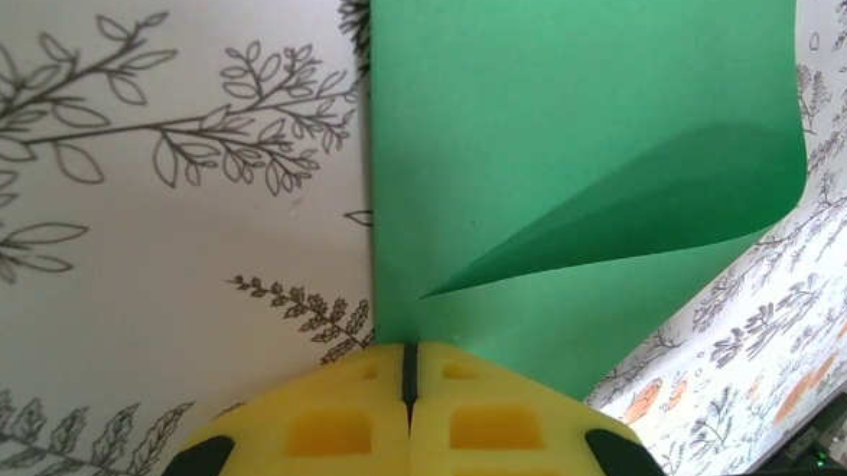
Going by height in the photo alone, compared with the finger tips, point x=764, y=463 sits lower.
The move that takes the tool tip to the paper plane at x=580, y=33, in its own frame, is 0.026 meters to the right, 0.053 meters up and 0.015 meters forward.
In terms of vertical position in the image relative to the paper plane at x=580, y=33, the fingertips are further down.
